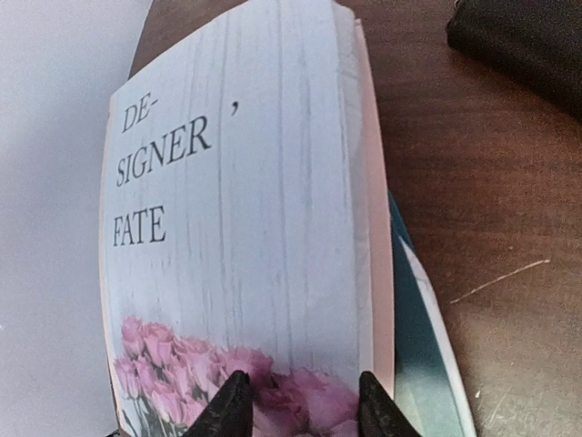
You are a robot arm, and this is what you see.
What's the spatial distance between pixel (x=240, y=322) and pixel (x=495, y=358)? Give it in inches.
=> Around 5.0 in.
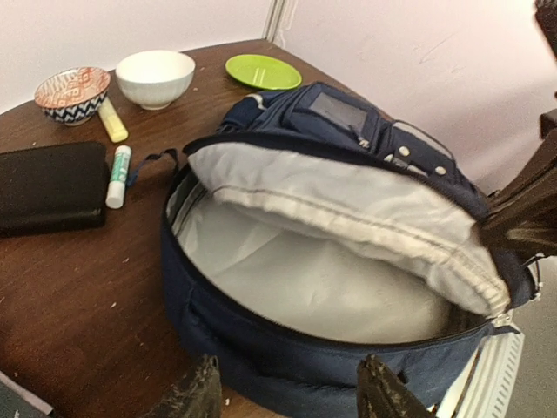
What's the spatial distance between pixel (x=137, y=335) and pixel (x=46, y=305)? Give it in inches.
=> Around 3.8 in.
